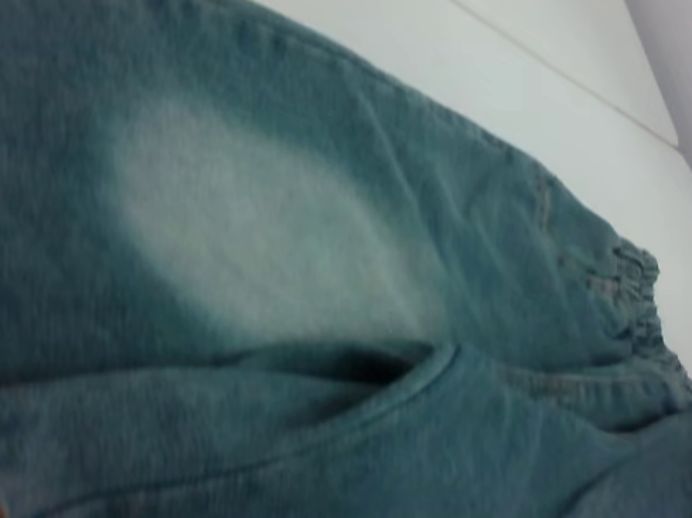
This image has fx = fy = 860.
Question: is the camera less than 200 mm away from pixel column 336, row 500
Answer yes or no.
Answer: no

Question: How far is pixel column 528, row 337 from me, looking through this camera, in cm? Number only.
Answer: 42.6

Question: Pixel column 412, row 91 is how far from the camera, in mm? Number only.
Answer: 425

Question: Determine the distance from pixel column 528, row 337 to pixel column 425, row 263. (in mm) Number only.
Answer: 81

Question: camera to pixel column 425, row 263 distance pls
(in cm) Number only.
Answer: 37.7

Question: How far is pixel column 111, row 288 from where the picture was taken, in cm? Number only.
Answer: 24.1

